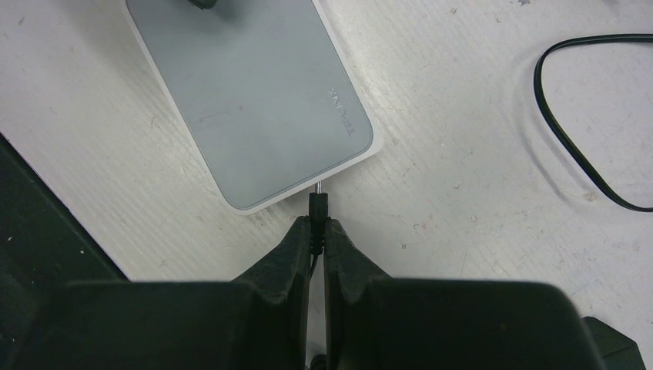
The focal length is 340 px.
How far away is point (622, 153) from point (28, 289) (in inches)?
11.25

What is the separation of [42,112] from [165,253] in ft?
0.28

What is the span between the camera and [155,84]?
15.1 cm

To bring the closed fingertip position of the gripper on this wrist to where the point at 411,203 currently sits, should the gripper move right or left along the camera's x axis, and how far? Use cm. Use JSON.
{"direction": "right", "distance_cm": 4.3}

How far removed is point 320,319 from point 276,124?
0.307 ft

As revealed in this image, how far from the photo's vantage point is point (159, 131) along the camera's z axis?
15.3 centimetres

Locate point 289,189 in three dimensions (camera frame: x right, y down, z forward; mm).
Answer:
(-13, 2, 132)

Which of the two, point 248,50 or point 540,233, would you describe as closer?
point 248,50

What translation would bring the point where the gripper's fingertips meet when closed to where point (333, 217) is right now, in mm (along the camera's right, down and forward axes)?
(8, -3, 5)

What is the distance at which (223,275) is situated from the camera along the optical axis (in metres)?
0.16

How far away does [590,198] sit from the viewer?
15.2cm

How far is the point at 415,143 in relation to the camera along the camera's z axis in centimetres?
15.1

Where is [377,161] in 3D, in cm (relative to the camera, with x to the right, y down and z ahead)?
(2.4, -1.1, 15.2)

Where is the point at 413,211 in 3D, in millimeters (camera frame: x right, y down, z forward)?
(41, 12, 154)

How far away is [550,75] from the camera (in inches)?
5.85

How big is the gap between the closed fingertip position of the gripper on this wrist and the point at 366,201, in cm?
2.5

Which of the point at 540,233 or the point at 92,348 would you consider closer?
the point at 92,348

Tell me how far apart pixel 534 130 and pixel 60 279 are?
0.766 ft

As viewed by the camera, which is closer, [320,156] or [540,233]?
[320,156]

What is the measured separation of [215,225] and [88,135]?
72 millimetres

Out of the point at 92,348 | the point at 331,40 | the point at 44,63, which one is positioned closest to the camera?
the point at 92,348

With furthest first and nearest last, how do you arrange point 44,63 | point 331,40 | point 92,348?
point 44,63, point 331,40, point 92,348

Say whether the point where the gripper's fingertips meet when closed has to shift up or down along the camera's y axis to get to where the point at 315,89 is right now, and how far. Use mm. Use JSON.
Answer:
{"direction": "up", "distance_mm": 55}

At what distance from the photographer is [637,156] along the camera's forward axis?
15.1 cm

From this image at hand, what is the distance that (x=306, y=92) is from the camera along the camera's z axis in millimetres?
128

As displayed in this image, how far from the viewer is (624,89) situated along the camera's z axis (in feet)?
0.49

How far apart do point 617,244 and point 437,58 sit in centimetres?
12.1
